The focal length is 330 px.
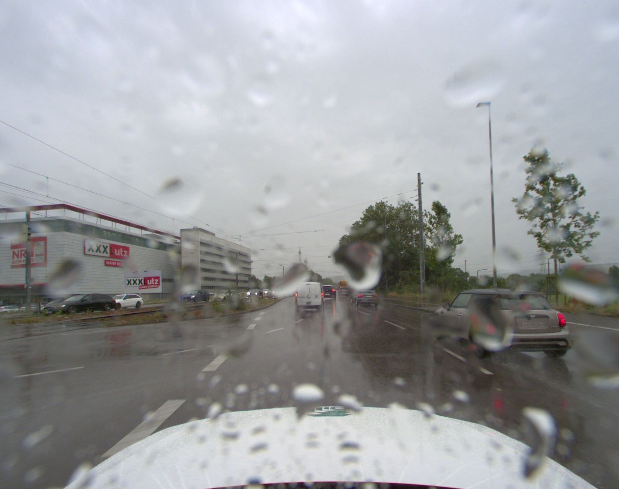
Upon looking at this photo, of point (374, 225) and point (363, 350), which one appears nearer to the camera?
point (363, 350)

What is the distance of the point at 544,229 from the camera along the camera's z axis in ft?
53.8

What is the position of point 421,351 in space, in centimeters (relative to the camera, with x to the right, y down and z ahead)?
(254, 241, 714)

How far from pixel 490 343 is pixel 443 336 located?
97.6 inches

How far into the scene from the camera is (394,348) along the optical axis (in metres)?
7.56

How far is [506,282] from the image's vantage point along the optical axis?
2141cm

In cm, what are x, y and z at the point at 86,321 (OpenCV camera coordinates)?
(-1175, 404, 1727)

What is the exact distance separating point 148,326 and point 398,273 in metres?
28.9

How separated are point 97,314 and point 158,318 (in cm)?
1061

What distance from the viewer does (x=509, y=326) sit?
5.79 meters

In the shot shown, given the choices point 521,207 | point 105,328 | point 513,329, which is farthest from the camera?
point 521,207

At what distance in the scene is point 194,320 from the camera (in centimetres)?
1566

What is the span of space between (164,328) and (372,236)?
121 ft

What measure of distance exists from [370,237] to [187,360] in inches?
1537

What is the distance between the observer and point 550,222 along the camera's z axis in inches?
648

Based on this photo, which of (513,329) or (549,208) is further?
(549,208)

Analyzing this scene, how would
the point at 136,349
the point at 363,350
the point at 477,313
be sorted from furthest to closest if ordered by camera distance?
1. the point at 136,349
2. the point at 363,350
3. the point at 477,313

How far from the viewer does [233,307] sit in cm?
1922

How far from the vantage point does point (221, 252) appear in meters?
16.7

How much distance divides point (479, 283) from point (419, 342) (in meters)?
16.3

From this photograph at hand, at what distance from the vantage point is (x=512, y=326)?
5.76 metres

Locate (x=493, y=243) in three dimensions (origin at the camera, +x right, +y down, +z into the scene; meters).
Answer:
(11.03, 0.01, 19.38)

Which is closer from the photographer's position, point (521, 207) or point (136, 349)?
point (136, 349)
